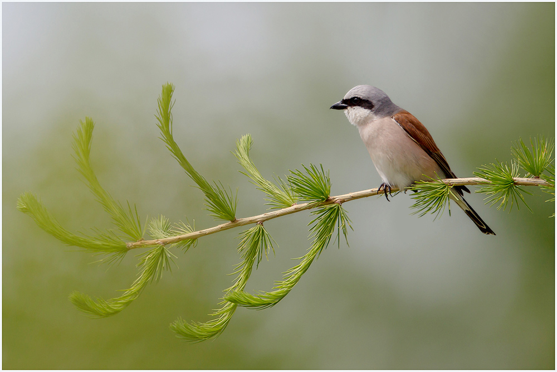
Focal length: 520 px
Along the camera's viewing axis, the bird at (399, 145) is 46.0 cm out.
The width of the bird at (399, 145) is 5.8 cm.
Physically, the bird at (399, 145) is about 18.3 cm in length.
